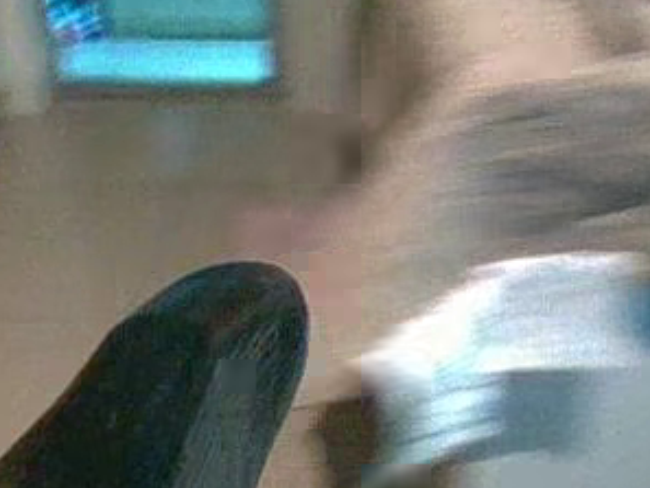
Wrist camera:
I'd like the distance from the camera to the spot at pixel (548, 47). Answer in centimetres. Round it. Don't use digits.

thirty-nine centimetres

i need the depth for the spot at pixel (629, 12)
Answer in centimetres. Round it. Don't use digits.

forty-four centimetres

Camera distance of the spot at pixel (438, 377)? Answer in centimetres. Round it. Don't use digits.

thirty-six centimetres

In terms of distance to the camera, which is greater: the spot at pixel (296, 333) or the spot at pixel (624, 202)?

the spot at pixel (624, 202)

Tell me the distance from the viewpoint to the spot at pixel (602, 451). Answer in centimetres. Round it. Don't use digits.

forty-eight centimetres

